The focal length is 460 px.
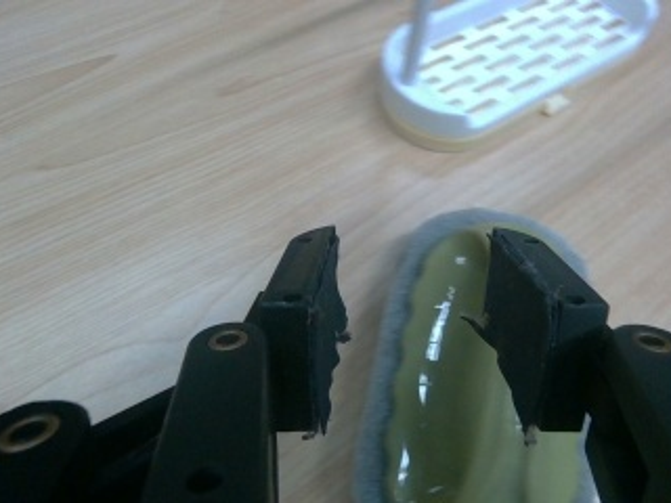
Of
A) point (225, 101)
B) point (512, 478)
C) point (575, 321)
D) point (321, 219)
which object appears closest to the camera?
point (575, 321)

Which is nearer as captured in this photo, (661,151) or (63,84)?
(661,151)

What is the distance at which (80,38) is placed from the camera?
25.7 cm

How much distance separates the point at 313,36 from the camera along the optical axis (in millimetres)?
257

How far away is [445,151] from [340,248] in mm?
74

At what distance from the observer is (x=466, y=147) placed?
21.9 cm

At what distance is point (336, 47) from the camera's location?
25.3 centimetres

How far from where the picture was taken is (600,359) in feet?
0.230

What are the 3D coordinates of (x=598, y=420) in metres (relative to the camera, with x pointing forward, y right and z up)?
(0.069, 0.042, -0.027)

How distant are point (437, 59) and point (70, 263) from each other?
19.8 cm

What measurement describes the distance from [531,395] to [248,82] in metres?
0.216

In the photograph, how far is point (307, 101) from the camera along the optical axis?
0.237 m

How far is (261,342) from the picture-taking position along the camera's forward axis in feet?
0.237

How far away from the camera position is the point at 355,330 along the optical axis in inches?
7.27

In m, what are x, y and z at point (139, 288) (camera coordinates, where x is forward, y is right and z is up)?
(0.194, -0.081, -0.015)

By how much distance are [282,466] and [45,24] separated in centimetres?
26.6

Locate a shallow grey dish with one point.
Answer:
(378, 418)

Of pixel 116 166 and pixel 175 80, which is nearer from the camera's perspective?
pixel 116 166
